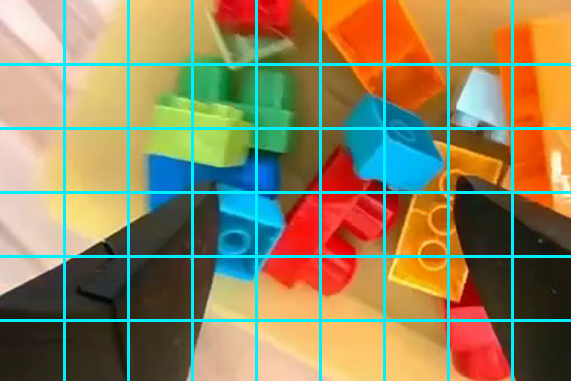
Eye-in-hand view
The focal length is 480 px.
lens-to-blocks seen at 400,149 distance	18.7 cm.
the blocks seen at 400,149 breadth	4.5 cm.
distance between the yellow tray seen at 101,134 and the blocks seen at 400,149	16.6 cm.
